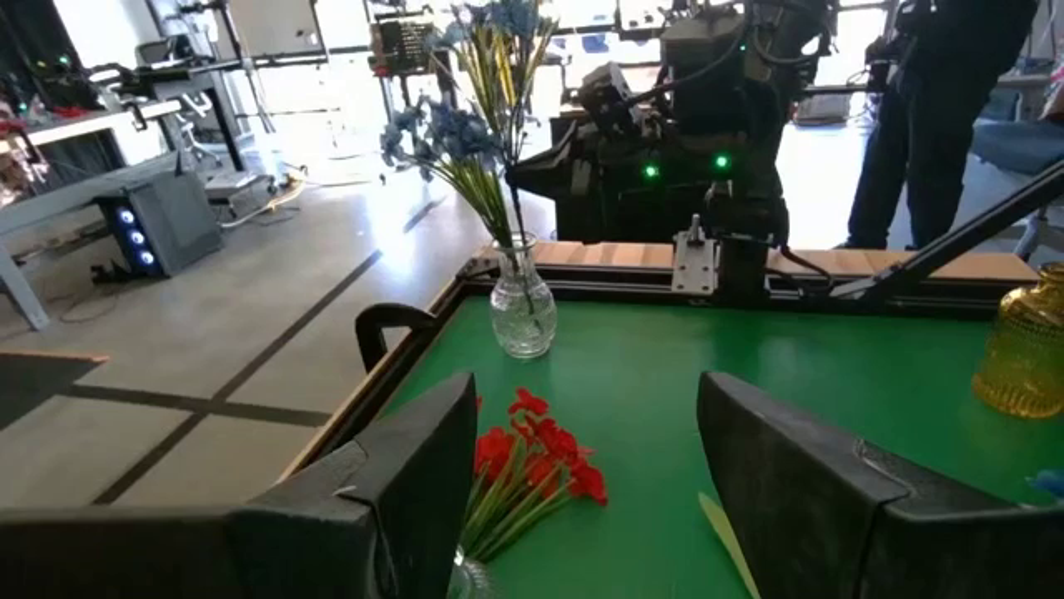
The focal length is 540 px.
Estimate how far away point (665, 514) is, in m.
0.412
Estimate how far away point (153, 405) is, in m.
1.993
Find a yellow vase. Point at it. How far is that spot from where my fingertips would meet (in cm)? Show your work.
Where the fingertips would meet: at (587, 398), depth ~ 11.0 cm
Yellow vase: at (1018, 383), depth ~ 46.0 cm
Forward = object depth - fingertip depth = 46.0 - 11.0 = 35.0 cm
Right of the fingertips ~ 40.5 cm
Down from the fingertips ~ 4.9 cm
Total distance = sqrt(forward**2 + right**2 + down**2) = sqrt(35.0**2 + 40.5**2 + 4.9**2) = 53.8 cm
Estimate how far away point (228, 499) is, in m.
1.554
